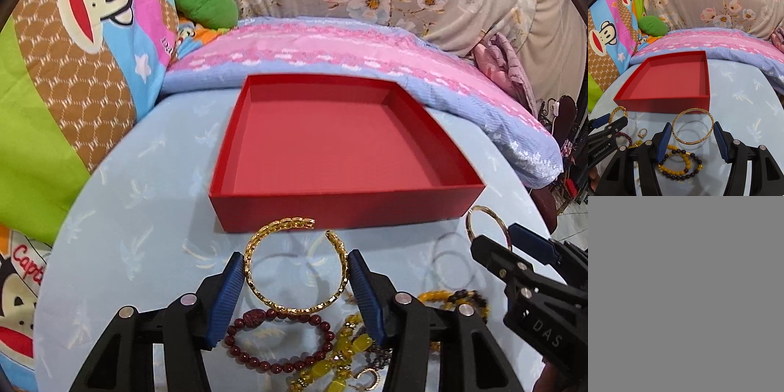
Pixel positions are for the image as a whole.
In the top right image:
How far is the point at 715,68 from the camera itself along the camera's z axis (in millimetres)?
299

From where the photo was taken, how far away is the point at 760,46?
452mm

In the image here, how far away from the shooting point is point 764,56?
11.97 inches

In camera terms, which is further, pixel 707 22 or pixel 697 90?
pixel 707 22

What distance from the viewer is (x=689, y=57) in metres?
0.334

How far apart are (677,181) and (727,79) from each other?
0.275m

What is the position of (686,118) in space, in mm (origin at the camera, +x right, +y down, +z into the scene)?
(1, 41, 186)

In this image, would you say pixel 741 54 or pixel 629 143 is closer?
pixel 629 143

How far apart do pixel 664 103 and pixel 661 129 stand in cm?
5.5

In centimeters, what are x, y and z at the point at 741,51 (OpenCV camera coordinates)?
(24.0, -20.9, 32.3)

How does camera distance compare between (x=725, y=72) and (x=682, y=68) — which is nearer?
(x=725, y=72)

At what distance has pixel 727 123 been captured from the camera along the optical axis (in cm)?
16.2

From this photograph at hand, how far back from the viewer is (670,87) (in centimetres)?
26.1

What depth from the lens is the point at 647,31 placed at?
2.156 feet

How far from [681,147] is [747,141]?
0.402 feet

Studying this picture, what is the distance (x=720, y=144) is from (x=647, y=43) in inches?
31.58

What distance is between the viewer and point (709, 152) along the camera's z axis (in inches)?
5.25
